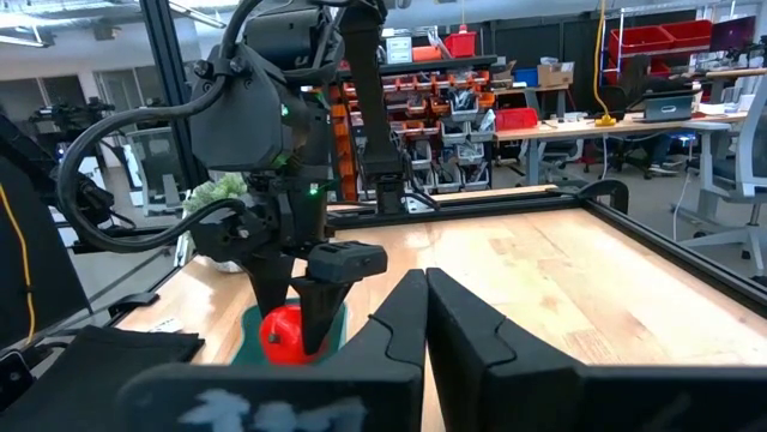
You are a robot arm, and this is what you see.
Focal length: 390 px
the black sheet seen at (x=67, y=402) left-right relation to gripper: left
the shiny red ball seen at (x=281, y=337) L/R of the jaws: left
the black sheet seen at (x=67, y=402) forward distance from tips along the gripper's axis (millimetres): 159
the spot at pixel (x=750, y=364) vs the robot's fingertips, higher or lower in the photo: lower
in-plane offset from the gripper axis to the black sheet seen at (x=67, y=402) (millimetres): 287 left; 212 down
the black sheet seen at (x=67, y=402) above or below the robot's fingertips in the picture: below
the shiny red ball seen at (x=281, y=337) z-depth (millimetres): 330
